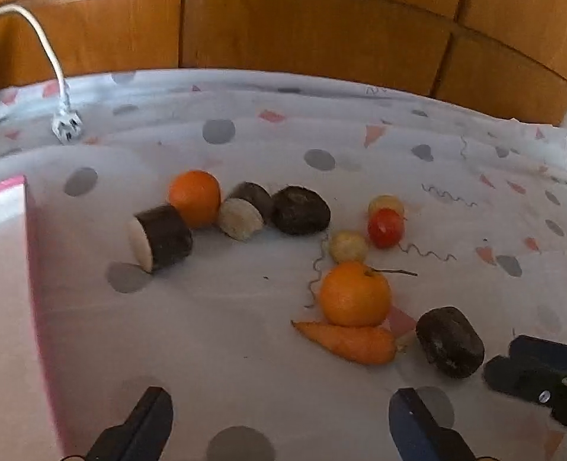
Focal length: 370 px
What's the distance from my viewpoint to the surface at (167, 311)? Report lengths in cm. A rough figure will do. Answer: Close to 19 cm.
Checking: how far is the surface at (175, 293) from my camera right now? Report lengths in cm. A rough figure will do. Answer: 20 cm.
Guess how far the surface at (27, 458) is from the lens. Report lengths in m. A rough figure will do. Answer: About 0.11 m from the camera.
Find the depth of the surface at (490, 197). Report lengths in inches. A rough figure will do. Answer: 15 in.
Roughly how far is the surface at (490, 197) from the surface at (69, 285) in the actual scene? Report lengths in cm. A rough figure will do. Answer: approx 41 cm
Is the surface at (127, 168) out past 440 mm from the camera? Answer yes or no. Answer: No
